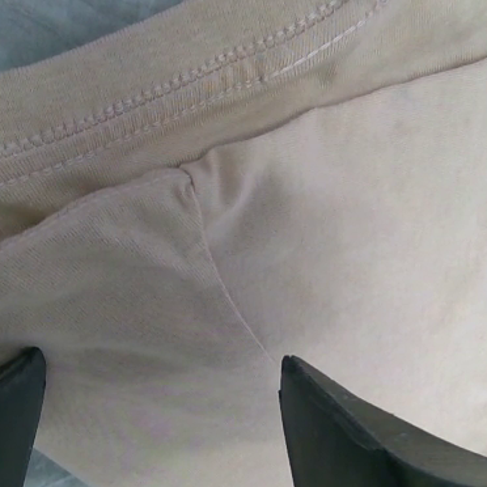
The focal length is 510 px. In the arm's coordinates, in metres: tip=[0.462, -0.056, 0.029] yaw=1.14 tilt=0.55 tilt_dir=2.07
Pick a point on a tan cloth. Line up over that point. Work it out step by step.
Tan cloth: pixel (346, 180)
Where the gripper would land: (151, 351)
Gap right in the image ≈ 0.064 m
Gap up in the image ≈ 0.047 m
Image right, in the arm's axes = (cos(yaw), sin(yaw)) = (cos(1.14), sin(1.14)) = (0.418, 0.909)
Image up, in the arm's axes = (-sin(yaw), cos(yaw)) = (-0.909, 0.418)
Move = gap right × image right + gap up × image up = 0.064 × (0.418, 0.909) + 0.047 × (-0.909, 0.418) = (-0.016, 0.078) m
New position = tip + move = (0.462, -0.056) + (-0.016, 0.078) = (0.446, 0.022) m
Length of the move = √((-0.016)² + 0.078²) = 0.080 m
Already lined up (within 0.02 m)? 0.080 ≥ 0.02, so no
